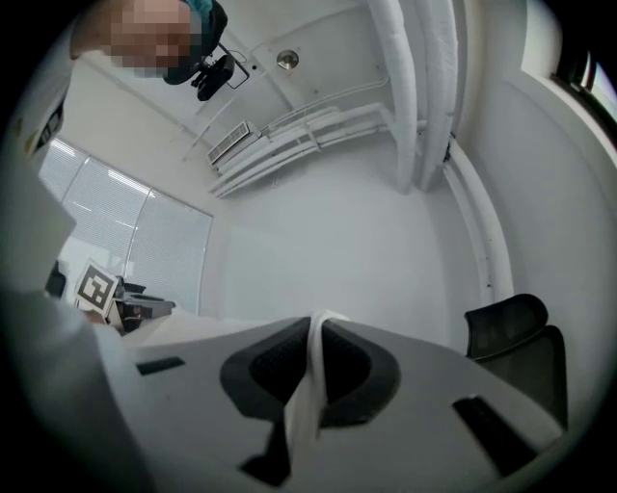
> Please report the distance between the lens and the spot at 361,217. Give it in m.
~1.369 metres.
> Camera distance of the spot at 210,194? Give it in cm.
~225.2 centimetres.
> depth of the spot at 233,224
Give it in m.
~2.343 metres.
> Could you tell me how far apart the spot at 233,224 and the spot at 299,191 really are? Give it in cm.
~134.0 centimetres.
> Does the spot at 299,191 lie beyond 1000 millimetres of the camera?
Yes.
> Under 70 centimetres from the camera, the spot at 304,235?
No.
